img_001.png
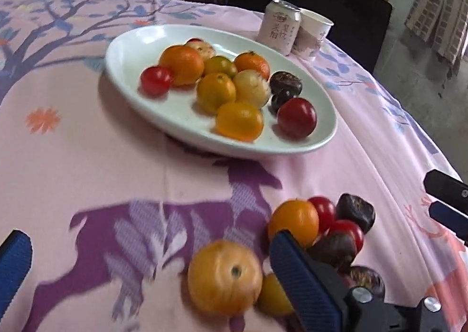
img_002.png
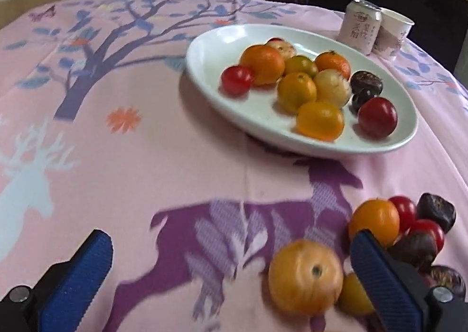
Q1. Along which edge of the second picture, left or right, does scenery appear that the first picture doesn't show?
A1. left

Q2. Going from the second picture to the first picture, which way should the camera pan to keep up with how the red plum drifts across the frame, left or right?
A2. left

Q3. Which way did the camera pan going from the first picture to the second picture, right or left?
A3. left

